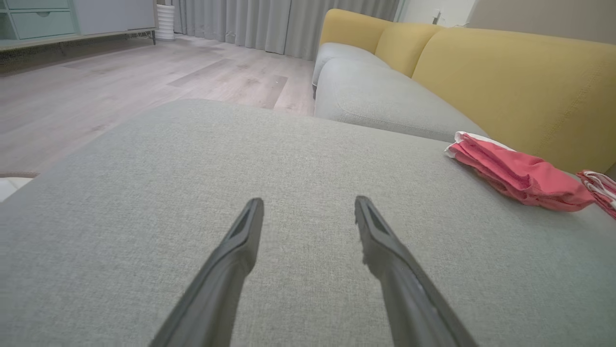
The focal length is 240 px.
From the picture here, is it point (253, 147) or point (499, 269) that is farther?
point (253, 147)

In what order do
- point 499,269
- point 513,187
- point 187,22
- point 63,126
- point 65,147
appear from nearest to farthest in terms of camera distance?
point 499,269 → point 513,187 → point 65,147 → point 63,126 → point 187,22

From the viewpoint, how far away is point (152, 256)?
0.187 meters

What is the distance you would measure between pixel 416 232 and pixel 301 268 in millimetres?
134

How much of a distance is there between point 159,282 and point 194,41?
379.3 cm

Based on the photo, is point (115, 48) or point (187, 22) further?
point (187, 22)

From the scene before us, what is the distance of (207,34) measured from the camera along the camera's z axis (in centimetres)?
339.2

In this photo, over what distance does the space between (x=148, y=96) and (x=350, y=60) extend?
1241 mm

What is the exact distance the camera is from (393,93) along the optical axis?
0.887 metres

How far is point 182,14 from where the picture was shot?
3.241 m

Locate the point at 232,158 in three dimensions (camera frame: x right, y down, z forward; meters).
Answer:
(-0.096, -0.032, 0.300)

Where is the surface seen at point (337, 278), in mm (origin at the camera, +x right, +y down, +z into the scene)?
(25, 80, 200)

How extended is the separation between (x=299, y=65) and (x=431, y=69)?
2.100 metres

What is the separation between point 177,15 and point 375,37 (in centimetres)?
280.2

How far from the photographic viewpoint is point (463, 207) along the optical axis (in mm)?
297

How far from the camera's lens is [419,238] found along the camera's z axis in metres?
0.246

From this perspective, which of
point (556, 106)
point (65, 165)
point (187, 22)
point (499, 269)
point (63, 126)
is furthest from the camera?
point (187, 22)

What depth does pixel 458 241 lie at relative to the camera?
25.1 centimetres

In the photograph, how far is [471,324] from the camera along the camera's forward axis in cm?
19.1

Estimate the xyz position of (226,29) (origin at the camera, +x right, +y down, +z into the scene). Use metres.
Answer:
(-1.184, -2.242, 3.352)

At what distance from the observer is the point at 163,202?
22.8 cm

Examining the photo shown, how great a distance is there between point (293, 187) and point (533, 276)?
0.892ft

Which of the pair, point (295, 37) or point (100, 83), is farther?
point (295, 37)
